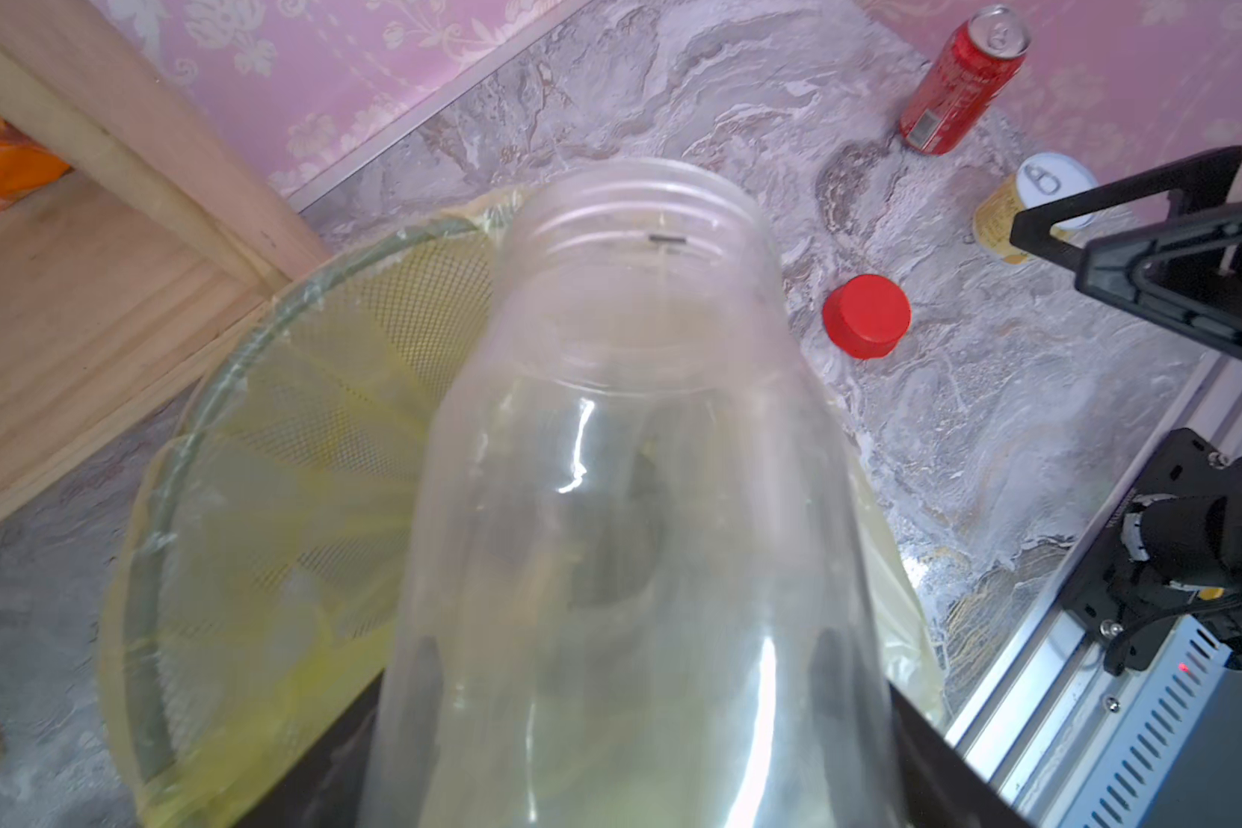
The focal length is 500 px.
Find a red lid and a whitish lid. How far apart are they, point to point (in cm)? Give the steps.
Red lid: at (868, 309), depth ~ 45.2 cm
Whitish lid: at (1053, 175), depth ~ 45.9 cm
Difference in the image plane ~ 20.8 cm
Depth difference = 45.9 - 45.2 = 0.7 cm
Distance = sqrt(difference in the image plane**2 + depth difference**2) = sqrt(20.8**2 + 0.7**2) = 20.8 cm
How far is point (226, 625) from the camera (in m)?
0.170
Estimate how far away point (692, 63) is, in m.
0.566
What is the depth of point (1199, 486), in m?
0.428
